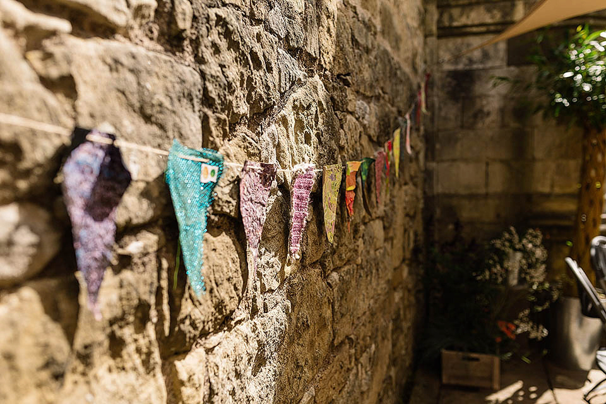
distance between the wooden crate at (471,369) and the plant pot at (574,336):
76 centimeters
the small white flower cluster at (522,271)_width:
47 centimeters
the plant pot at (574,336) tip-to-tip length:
49 centimeters
